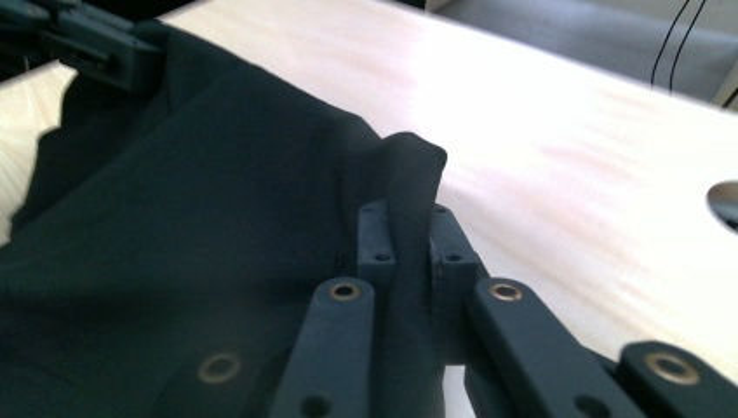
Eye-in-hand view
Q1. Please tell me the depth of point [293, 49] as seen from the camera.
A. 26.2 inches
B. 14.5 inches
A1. B

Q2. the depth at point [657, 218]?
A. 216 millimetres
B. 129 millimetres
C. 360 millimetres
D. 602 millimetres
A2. A

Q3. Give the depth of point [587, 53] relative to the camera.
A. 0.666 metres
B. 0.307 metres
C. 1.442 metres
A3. C

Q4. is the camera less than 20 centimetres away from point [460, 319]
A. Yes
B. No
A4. A

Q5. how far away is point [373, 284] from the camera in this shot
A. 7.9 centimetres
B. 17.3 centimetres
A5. A

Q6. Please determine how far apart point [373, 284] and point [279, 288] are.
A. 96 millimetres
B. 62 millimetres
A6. A

